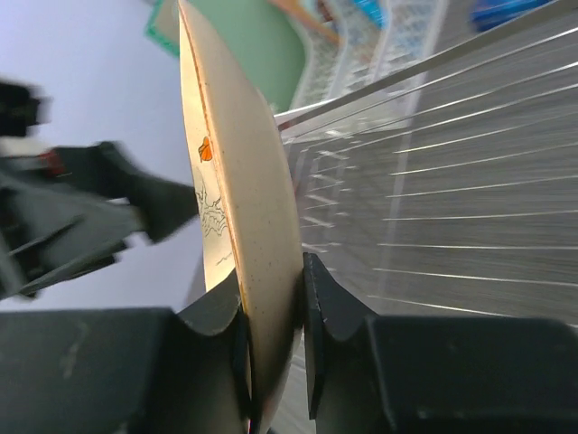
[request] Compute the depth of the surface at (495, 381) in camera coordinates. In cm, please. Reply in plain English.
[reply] The surface at (495, 381) is at a depth of 3.0cm.
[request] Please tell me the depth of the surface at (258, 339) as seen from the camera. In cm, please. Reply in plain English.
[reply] In this image, the depth of the surface at (258, 339) is roughly 9.2cm.
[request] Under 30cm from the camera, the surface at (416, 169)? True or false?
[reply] False
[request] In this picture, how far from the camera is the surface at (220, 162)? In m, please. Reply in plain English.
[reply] The distance between the lens and the surface at (220, 162) is 0.089m.
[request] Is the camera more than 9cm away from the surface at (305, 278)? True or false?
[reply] True
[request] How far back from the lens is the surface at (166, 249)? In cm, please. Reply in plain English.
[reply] The surface at (166, 249) has a depth from the camera of 82.9cm.
